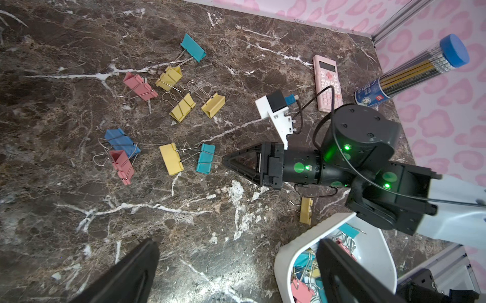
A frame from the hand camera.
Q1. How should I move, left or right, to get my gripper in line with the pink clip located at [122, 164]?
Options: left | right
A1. left

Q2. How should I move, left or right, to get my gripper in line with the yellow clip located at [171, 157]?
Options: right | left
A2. left

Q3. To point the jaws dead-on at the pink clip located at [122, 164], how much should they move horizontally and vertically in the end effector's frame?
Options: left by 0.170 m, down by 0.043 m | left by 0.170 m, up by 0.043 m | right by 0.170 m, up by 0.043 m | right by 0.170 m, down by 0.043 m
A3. left by 0.170 m, down by 0.043 m

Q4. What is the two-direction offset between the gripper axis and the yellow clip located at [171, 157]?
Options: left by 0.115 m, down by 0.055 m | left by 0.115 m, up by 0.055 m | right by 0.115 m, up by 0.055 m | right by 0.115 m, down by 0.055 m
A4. left by 0.115 m, down by 0.055 m

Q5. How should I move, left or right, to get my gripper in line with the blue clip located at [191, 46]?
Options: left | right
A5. left

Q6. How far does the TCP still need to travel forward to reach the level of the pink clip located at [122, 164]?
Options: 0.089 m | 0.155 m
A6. 0.155 m

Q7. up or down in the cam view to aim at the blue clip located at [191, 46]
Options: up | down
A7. up

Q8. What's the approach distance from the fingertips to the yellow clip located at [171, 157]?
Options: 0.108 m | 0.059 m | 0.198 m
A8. 0.198 m

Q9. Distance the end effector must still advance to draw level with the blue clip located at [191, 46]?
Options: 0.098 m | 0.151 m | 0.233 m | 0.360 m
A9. 0.360 m

